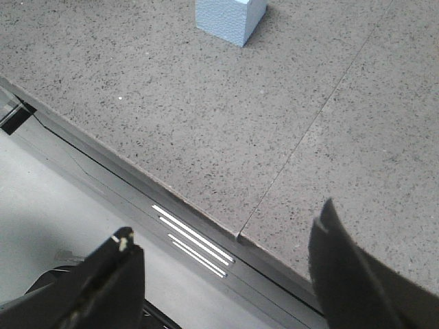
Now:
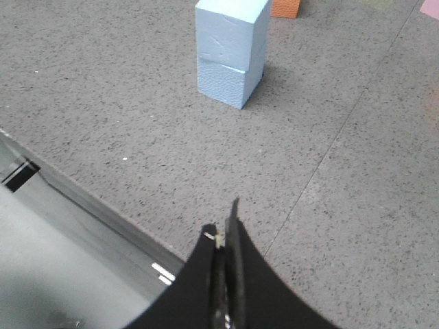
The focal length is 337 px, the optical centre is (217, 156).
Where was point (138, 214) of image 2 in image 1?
[136, 155]
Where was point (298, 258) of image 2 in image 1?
[297, 199]
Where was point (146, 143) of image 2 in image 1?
[142, 82]
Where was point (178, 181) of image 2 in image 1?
[176, 122]
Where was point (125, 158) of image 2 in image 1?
[120, 98]
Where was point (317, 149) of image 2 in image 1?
[321, 90]
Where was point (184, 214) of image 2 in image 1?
[183, 155]
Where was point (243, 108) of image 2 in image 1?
[244, 46]
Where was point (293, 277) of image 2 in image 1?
[291, 217]
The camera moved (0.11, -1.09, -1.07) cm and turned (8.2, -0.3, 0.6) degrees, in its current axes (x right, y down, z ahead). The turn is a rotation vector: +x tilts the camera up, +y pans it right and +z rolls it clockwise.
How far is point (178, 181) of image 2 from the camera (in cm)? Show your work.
Match in image 1: (176, 122)
Lens distortion: small
Without the rotation = (176, 122) rotated by (-8.2, 0.3, -0.6) degrees = (178, 171)
Disparity in y = 171 - 181 = -10 px
Pixels from centre = 171 - 156 = 15 px
Depth = (focal length * move down - pixels from centre * move ahead) / disparity = (337 * (-1.09) - 15 * (-1.07)) / (-10) = (-367.33 - (-16.05)) / (-10) = -351.28 / (-10) = 35.1 cm
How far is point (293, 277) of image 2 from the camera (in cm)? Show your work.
Match in image 1: (291, 217)
Lens distortion: small
Without the rotation = (291, 217) rotated by (-8.2, 0.3, -0.6) degrees = (297, 268)
Disparity in y = 268 - 277 = -9 px, too small to triangulate
Depth by eye ~ 30.2 cm
